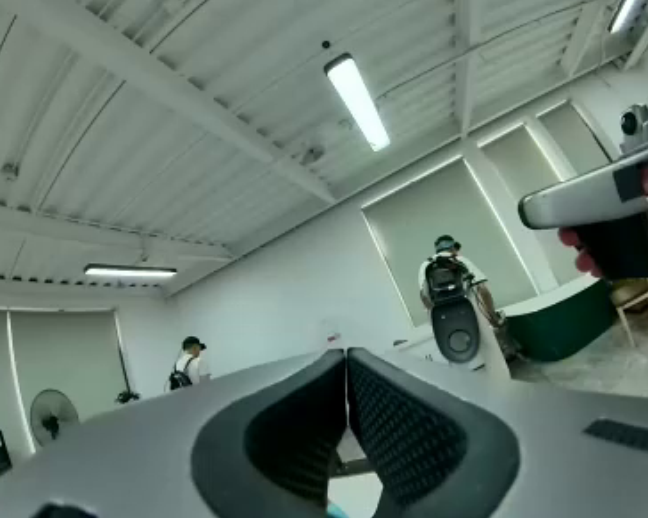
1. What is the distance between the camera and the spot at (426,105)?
2.42 metres
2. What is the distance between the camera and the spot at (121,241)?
2.55 metres
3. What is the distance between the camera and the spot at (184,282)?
4.50 metres
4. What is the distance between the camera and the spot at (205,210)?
2.89 metres
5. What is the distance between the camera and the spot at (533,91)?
2.41 metres
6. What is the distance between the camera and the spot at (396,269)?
3.42 metres
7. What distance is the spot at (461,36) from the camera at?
1.50 metres
